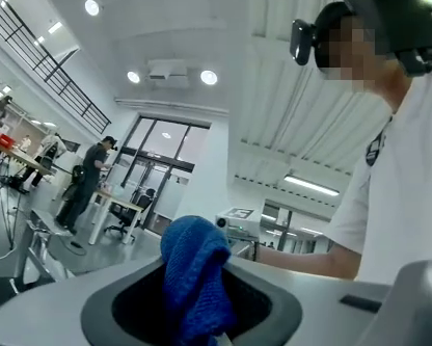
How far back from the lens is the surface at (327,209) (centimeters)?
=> around 458 cm
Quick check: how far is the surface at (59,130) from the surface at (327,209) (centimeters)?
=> around 1007 cm
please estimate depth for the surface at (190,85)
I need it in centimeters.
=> around 569 cm
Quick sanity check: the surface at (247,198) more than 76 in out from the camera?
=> yes
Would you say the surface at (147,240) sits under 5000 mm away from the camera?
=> yes
